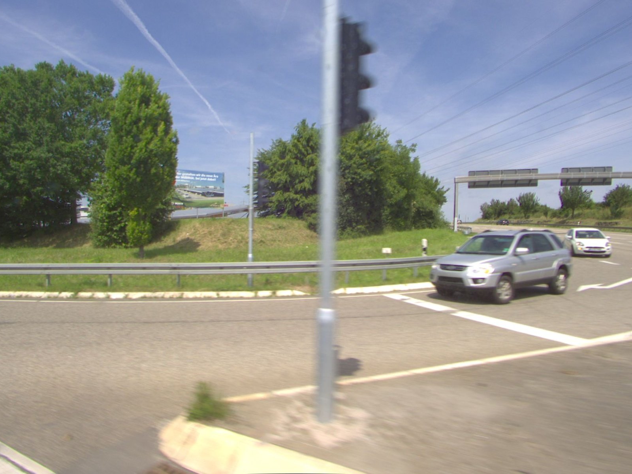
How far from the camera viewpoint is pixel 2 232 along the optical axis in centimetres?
2884

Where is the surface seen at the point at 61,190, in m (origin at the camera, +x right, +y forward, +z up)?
(-18.95, 27.94, 3.31)

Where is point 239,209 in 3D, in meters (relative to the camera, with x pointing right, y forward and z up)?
(-9.71, 48.99, 3.39)

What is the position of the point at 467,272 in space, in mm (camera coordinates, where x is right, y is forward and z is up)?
(3541, 9315, -813)

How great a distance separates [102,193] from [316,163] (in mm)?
15109

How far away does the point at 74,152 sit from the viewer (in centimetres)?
2505

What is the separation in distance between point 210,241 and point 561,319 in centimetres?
1624

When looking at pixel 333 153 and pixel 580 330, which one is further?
pixel 580 330

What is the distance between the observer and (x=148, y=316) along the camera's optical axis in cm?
789

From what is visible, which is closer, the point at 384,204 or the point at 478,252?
the point at 478,252

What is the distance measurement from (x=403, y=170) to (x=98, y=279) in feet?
97.5

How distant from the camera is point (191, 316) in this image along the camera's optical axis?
7943 millimetres

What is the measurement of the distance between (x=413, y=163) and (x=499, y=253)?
28733mm

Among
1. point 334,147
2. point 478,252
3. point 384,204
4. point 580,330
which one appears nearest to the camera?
point 334,147

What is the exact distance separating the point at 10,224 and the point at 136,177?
70.2 ft

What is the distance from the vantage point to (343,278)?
48.5 feet

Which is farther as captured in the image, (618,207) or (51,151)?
(618,207)

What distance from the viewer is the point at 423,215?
4744cm

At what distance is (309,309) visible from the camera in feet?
28.8

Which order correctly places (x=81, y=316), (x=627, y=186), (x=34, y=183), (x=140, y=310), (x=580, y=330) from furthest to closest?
(x=627, y=186) → (x=34, y=183) → (x=140, y=310) → (x=81, y=316) → (x=580, y=330)

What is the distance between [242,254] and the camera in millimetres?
17699

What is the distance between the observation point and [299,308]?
896 centimetres

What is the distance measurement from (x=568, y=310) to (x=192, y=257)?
13.5 metres
